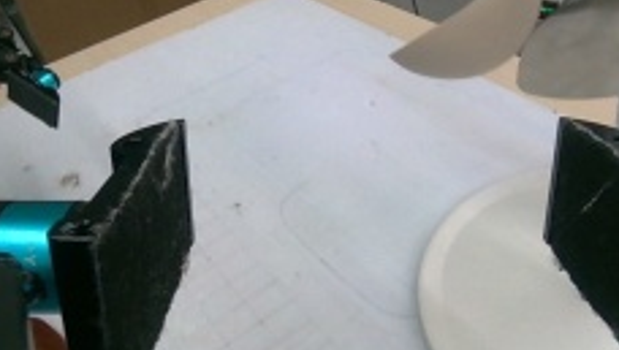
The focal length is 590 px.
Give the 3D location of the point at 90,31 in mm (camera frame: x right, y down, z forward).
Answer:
(-731, -483, 1943)

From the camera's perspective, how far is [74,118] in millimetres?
571

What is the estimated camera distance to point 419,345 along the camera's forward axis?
33.1 cm

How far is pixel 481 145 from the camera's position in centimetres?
44.8

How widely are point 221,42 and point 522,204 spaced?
1.288ft

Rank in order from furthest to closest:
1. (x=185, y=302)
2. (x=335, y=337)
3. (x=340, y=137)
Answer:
(x=340, y=137)
(x=185, y=302)
(x=335, y=337)

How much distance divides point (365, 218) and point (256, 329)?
0.108 m

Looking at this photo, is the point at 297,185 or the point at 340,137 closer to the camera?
the point at 297,185

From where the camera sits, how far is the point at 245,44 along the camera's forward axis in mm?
634

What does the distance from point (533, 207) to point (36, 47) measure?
208.0cm

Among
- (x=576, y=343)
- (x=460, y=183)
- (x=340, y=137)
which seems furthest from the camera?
(x=340, y=137)

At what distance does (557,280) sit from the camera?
33.4cm

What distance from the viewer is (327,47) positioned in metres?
0.600

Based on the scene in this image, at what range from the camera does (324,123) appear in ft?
1.647

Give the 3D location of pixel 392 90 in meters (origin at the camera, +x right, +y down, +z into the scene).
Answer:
(0.074, -0.075, 0.522)

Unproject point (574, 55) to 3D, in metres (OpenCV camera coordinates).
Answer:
(0.133, -0.060, 0.292)

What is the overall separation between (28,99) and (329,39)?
333 mm

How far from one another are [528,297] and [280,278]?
0.487 feet

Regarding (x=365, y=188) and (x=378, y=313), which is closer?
(x=378, y=313)

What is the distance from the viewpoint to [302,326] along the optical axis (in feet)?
1.154

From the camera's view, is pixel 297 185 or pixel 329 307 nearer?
pixel 329 307

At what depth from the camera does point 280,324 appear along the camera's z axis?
14.03 inches

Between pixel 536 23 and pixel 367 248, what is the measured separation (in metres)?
0.178
